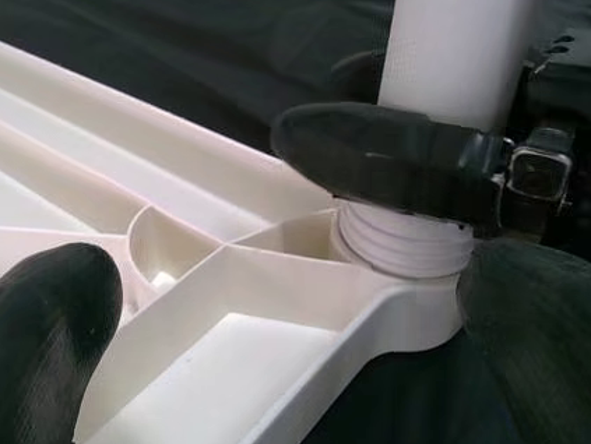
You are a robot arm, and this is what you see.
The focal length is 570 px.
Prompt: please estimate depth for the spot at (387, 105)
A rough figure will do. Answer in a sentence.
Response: The camera sees the spot at (387, 105) at a depth of 0.17m.

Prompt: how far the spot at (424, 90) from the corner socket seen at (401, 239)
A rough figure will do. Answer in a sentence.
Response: distance from the spot at (424, 90) to the corner socket seen at (401, 239) is roughly 0.04m

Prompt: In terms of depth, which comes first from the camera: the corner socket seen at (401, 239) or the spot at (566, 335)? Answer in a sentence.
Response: Of the corner socket seen at (401, 239) and the spot at (566, 335), the lower depth value goes to the spot at (566, 335).

